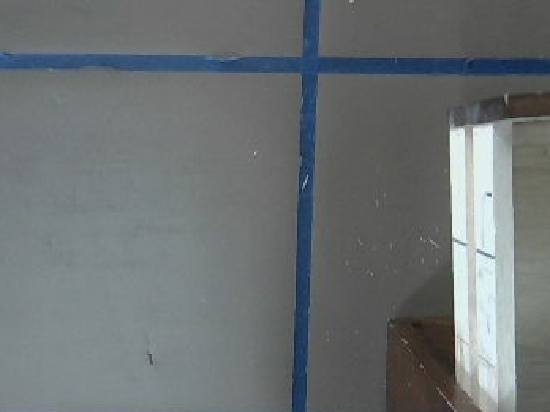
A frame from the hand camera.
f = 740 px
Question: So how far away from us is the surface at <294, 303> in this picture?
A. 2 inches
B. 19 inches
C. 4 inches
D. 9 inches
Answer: B. 19 inches

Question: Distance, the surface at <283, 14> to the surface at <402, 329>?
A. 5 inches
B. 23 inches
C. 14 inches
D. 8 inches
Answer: D. 8 inches

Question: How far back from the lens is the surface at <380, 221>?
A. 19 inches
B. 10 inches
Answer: A. 19 inches

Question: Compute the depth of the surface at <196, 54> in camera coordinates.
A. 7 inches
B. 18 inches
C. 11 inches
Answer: B. 18 inches

